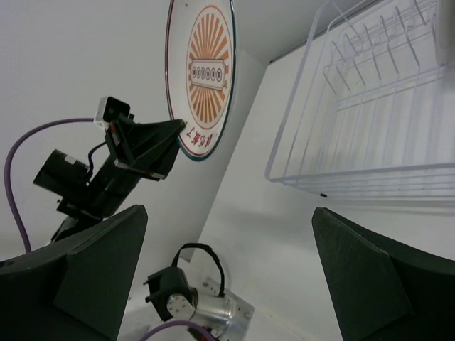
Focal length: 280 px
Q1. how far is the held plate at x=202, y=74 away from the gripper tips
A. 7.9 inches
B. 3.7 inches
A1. A. 7.9 inches

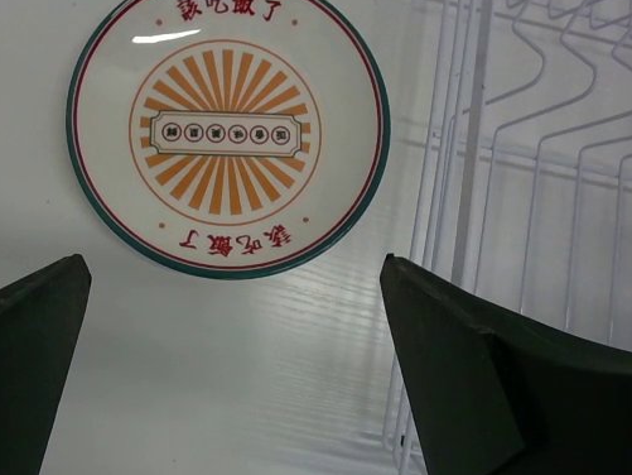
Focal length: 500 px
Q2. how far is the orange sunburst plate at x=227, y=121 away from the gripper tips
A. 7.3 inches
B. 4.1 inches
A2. A. 7.3 inches

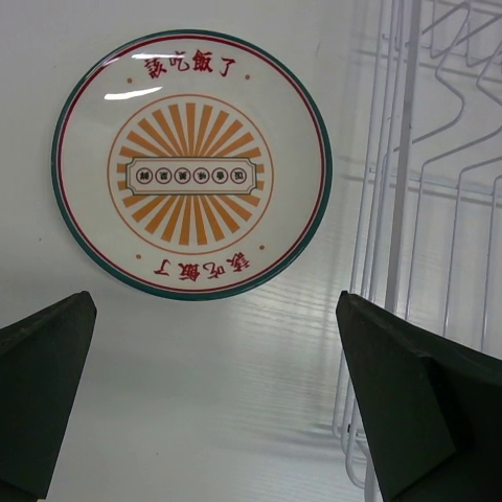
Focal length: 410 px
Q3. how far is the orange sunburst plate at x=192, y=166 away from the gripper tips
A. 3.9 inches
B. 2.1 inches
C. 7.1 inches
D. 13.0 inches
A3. C. 7.1 inches

